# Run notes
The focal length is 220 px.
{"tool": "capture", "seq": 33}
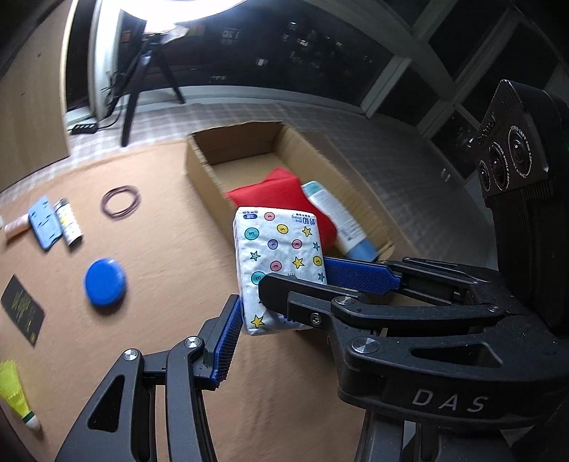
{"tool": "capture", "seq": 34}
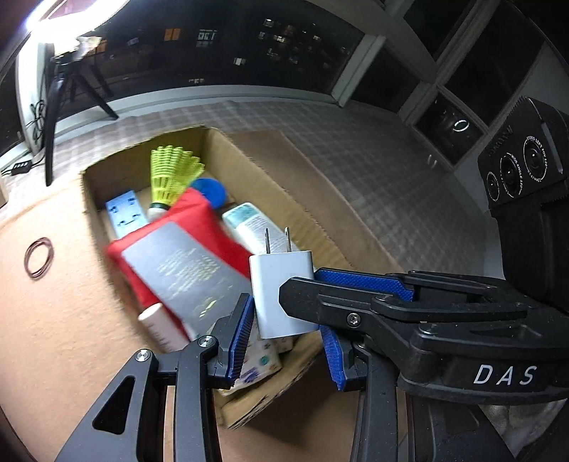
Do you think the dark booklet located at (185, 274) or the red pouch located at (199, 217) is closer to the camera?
The dark booklet.
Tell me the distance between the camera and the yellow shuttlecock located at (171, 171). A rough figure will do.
~0.19 metres.
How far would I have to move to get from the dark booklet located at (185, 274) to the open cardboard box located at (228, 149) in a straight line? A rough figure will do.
~0.16 metres.
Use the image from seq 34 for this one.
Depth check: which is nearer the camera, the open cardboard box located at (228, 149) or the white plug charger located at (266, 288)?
The white plug charger.
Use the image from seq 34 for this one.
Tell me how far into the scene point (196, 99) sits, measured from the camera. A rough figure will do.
~0.38 metres.
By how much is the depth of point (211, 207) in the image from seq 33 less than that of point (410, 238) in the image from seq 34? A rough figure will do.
0.13 metres.
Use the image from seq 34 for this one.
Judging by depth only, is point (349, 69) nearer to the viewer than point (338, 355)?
No.
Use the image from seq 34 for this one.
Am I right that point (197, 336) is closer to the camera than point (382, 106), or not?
Yes.
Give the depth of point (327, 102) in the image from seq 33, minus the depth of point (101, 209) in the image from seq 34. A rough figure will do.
0.44 metres.
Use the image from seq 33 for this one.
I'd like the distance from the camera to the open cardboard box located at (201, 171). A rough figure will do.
~0.22 metres.
